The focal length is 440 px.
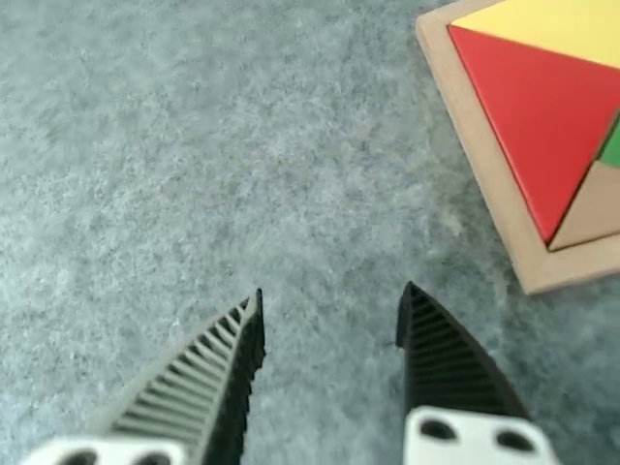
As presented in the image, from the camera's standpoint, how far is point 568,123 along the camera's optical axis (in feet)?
0.465

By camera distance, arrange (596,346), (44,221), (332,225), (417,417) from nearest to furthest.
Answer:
(417,417)
(596,346)
(332,225)
(44,221)

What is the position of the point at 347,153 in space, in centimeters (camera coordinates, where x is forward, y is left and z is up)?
(17.2, -1.8, 3.1)

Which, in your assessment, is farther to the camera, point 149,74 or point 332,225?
point 149,74

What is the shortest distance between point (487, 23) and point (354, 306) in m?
0.114

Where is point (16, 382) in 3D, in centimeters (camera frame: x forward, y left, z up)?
(18.6, 12.0, -6.4)

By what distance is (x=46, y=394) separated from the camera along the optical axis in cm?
18.0

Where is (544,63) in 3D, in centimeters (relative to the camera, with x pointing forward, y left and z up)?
(14.9, -8.2, 5.7)

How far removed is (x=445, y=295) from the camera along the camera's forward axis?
147mm

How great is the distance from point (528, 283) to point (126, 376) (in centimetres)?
14.7

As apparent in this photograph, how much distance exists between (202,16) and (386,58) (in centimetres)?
9.8

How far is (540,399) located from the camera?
13.0cm

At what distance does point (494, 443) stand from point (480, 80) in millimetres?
125

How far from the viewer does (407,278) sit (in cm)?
15.2

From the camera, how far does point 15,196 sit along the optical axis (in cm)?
22.0

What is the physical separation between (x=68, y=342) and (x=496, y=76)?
7.70 inches

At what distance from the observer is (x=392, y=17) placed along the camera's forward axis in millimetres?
185

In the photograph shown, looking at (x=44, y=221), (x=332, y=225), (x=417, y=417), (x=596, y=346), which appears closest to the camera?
(x=417, y=417)

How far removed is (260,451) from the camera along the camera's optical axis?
149 mm

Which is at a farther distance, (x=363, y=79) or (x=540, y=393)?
(x=363, y=79)

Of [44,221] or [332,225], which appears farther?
[44,221]

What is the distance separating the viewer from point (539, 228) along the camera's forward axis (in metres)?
0.136

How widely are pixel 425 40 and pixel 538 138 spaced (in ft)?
0.190
